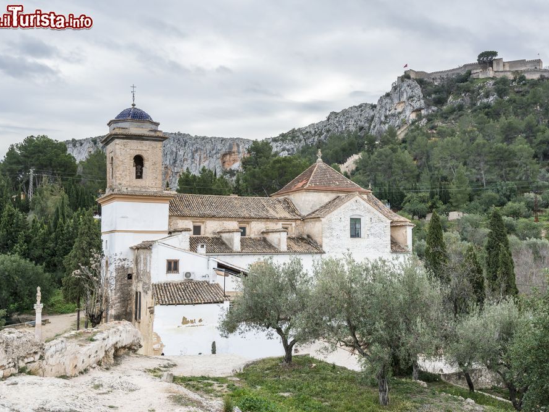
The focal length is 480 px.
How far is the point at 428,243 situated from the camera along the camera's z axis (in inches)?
1101

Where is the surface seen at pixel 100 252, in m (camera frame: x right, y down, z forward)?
(-10.90, 2.90, 29.91)

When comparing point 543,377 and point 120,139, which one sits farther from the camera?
point 120,139

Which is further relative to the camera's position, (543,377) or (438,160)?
(438,160)

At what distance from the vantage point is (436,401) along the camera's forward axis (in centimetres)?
1336

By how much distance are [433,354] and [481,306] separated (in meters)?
13.0

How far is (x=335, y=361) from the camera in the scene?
64.7 feet

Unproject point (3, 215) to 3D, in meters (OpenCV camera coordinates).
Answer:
(-24.08, 0.88, 42.45)

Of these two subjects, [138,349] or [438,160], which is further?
[438,160]

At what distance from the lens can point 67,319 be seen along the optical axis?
3235 centimetres

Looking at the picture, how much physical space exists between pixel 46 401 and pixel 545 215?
56.5 metres

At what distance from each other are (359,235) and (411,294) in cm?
1484

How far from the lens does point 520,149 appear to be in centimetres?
6417

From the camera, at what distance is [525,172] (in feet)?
208

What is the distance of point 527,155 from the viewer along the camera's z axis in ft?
208

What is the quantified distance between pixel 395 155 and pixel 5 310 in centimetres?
5653

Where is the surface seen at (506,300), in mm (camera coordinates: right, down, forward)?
(9917, 4036, 20400)

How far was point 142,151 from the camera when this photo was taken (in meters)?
25.1

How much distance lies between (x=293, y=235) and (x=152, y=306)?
1059 centimetres

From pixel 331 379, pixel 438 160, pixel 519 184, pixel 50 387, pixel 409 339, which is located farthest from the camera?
pixel 438 160

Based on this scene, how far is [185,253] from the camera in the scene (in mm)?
21893

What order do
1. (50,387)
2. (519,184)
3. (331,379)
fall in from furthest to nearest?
1. (519,184)
2. (331,379)
3. (50,387)

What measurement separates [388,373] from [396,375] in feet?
18.4
